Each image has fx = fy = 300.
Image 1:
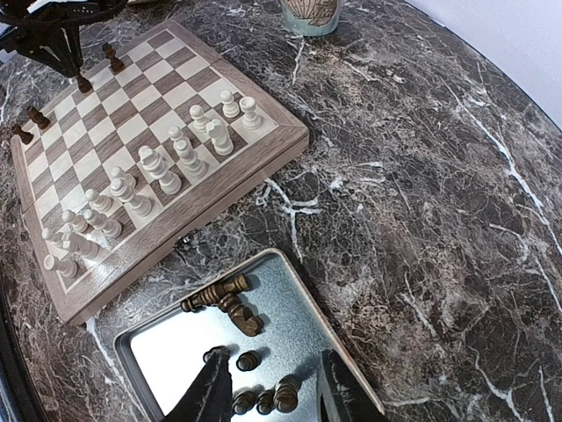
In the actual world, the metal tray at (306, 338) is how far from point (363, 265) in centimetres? Just about 7.6 centimetres.
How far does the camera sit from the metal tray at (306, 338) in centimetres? Around 22.1 centimetres.
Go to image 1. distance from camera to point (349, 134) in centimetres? The depth is 28.6 centimetres.
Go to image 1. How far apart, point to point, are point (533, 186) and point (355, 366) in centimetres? Just about 27.6 centimetres.
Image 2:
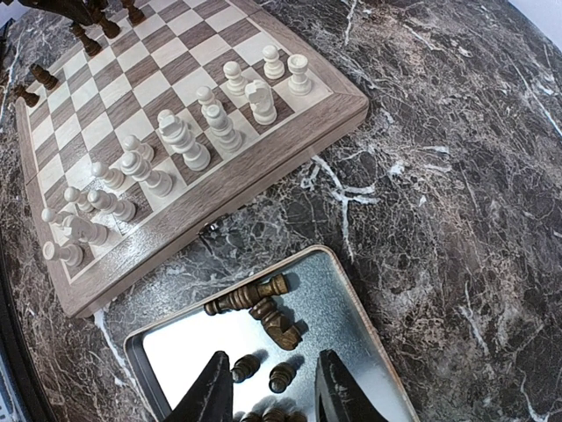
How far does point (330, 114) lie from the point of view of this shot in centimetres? It's about 20.3 centimetres away.
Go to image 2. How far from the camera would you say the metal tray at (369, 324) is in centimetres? Maybe 17.5 centimetres.
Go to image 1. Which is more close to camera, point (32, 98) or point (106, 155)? Looks like point (106, 155).
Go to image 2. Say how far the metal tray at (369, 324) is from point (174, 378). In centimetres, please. They're about 14.5 centimetres apart.
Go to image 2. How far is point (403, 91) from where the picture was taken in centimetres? Its depth is about 22.8 centimetres.
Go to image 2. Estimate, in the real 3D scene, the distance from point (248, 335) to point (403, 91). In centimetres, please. Somewhere around 23.0 centimetres.
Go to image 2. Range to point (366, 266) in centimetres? Somewhere near 19.8 centimetres.
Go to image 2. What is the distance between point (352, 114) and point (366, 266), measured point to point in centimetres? About 10.7 centimetres, straight-line.
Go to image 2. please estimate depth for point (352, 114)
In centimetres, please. The depth is 20.2 centimetres.
